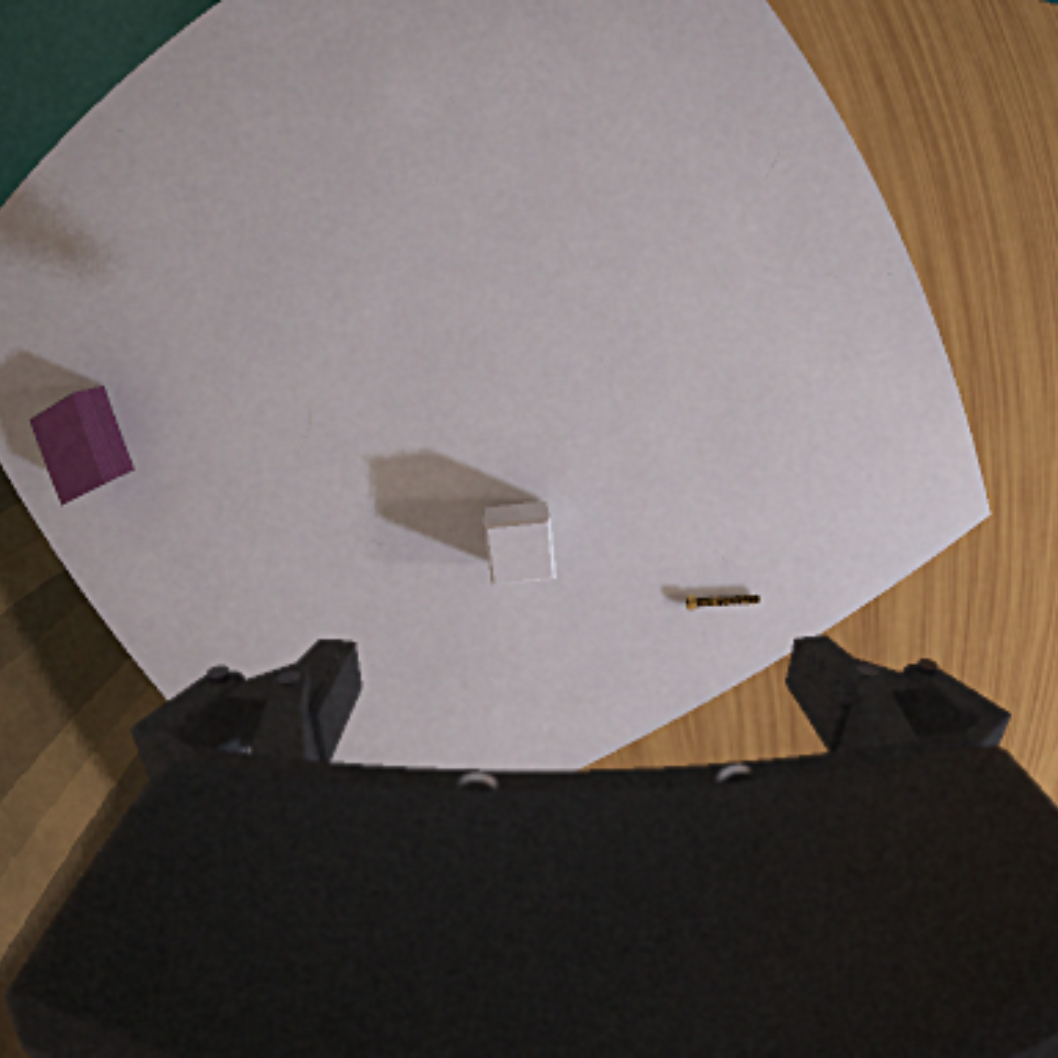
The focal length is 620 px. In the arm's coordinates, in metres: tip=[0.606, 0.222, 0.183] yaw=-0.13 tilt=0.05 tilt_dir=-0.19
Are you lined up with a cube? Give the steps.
Cube: at (519, 544)
Going straight down, the gripper lands at: (549, 536)
Offset right in the picture ≈ -0.010 m
Offset up in the picture ≈ -0.002 m
Picture right, in the arm's axes = (cos(yaw), sin(yaw)) = (cos(-0.13), sin(-0.13)) = (0.992, -0.130)
Picture up, in the arm's axes = (-sin(yaw), cos(yaw)) = (0.130, 0.992)
Move = offset right × picture right + offset up × picture up = -0.010 × (0.992, -0.130) + (-0.002) × (0.130, 0.992) = (-0.010, -0.001) m
New position = tip + move = (0.606, 0.222) + (-0.010, -0.001) = (0.596, 0.221) m
Length of the move = √((-0.010)² + (-0.001)²) = 0.010 m
Lined up (within 0.02 m)? 0.010 < 0.02, so yes
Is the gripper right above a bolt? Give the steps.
Bolt: at (720, 602)
Going straight down, the gripper lands at: (549, 536)
Offset right in the picture ≈ 0.070 m
Offset up in the picture ≈ -0.035 m
Picture right, in the arm's axes = (cos(yaw), sin(yaw)) = (cos(-0.13), sin(-0.13)) = (0.992, -0.130)
Picture up, in the arm's axes = (-sin(yaw), cos(yaw)) = (0.130, 0.992)
Move = offset right × picture right + offset up × picture up = 0.070 × (0.992, -0.130) + (-0.035) × (0.130, 0.992) = (0.065, -0.044) m
New position = tip + move = (0.606, 0.222) + (0.065, -0.044) = (0.671, 0.178) m
Length of the move = √(0.065² + (-0.044)²) = 0.078 m
Lined up (within 0.02 m)? 0.078 ≥ 0.02, so no
